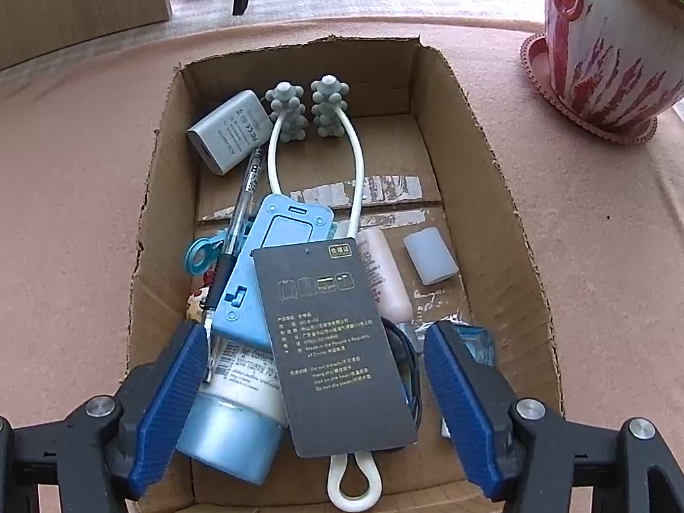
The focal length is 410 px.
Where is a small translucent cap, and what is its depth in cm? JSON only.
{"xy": [431, 255], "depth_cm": 21.7}
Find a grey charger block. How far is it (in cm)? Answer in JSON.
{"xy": [226, 132], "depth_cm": 24.3}
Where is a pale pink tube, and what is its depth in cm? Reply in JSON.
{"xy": [388, 278], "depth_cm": 20.2}
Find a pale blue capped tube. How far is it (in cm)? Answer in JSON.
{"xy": [233, 430], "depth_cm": 15.1}
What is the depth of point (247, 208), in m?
0.224
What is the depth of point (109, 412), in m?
0.070
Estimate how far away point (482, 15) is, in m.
0.382
